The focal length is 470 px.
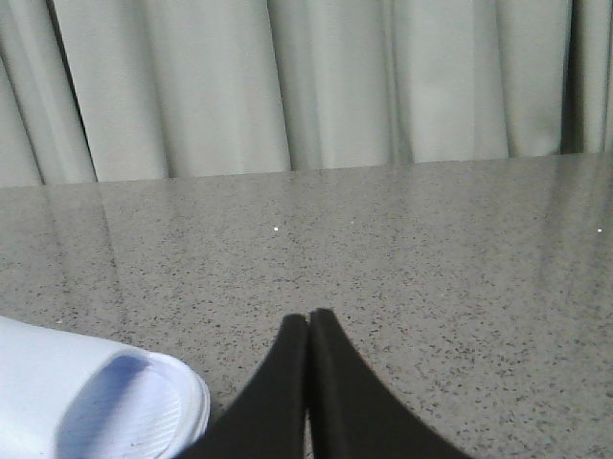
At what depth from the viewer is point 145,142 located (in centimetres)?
62.6

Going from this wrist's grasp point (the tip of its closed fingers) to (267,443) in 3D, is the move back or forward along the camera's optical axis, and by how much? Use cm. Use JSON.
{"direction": "back", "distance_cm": 5.3}

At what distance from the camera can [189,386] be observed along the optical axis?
0.213m

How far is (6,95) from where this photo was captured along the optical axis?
0.612m

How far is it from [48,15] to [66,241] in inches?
12.12

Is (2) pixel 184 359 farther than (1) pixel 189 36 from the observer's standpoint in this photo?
No

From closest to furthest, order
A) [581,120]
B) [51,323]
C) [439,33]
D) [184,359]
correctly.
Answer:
[184,359]
[51,323]
[439,33]
[581,120]

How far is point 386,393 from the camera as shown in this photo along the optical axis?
0.077 meters

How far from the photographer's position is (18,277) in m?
0.388

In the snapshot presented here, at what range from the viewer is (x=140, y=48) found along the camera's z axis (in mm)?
587

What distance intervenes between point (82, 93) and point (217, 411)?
510 mm

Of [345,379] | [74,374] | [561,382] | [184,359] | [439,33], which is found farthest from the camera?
[439,33]

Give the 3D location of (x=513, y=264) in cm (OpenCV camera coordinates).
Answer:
(15.2, 3.4, 35.2)

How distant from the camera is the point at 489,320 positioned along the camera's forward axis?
0.287 meters

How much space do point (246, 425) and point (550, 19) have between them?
655mm

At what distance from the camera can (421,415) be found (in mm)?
221

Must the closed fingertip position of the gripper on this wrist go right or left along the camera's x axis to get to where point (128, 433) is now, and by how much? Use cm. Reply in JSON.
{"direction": "left", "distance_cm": 7.8}

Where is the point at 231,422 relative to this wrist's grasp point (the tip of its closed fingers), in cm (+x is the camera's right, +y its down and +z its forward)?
(-1.2, -0.1, -4.7)

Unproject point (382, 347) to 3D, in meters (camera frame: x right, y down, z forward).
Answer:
(0.042, 0.074, 0.270)

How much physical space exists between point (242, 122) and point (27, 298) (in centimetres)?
34.6

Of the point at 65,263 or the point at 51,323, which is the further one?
the point at 65,263

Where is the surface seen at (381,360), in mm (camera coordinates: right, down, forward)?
(39, 78, 259)

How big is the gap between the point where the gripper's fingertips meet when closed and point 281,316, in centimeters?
19.3

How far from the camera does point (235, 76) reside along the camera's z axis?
23.48 inches

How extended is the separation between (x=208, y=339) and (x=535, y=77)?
1.762ft

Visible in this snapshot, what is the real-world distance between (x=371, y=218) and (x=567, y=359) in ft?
0.759

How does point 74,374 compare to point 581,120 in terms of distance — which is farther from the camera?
point 581,120
